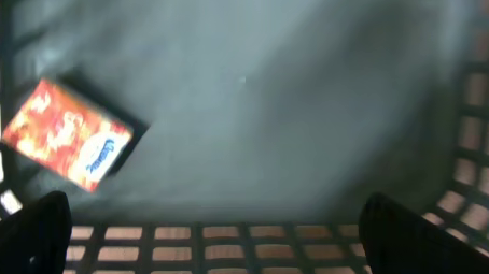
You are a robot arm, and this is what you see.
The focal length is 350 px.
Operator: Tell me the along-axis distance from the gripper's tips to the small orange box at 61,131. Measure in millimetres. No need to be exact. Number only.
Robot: 136
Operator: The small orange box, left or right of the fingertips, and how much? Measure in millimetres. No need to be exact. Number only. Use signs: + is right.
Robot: -106
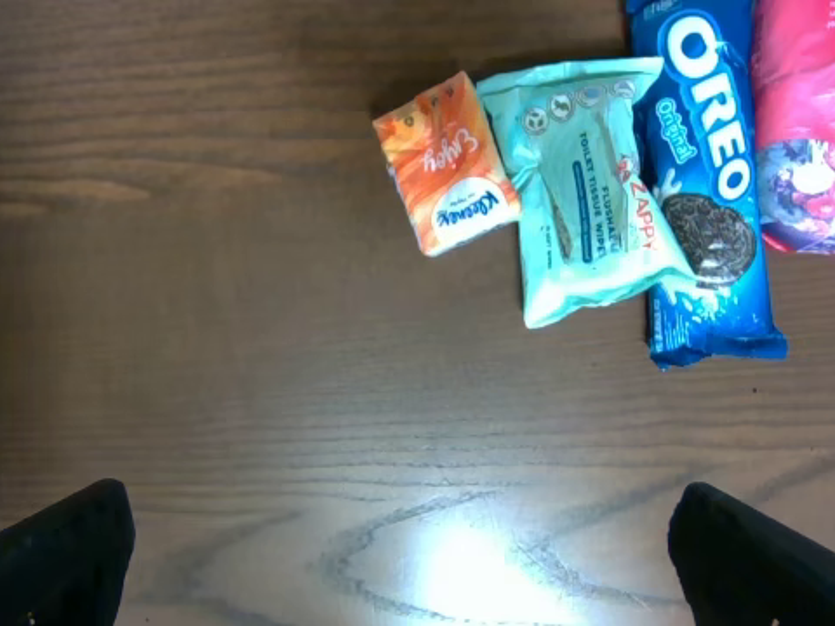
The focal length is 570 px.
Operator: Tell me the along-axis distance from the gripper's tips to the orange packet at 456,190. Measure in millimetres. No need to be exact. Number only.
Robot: 199
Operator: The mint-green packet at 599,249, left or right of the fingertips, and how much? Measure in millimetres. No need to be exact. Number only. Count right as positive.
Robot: 93
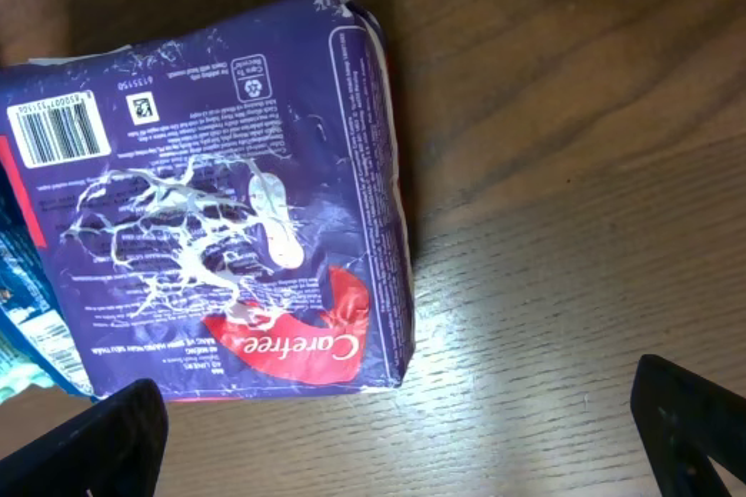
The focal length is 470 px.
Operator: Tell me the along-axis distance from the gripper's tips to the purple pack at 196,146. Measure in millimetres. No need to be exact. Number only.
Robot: 58
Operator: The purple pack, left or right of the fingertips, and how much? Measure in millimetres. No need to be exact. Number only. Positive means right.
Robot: -54
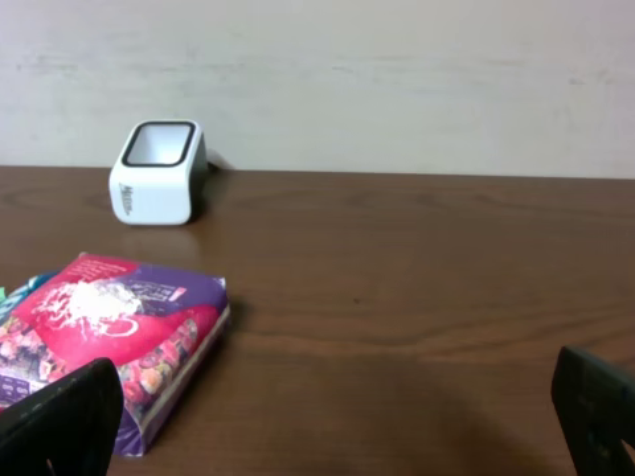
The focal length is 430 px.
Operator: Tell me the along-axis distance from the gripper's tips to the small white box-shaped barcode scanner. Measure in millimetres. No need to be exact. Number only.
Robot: 371
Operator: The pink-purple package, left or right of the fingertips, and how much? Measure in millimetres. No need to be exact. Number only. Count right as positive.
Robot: -127
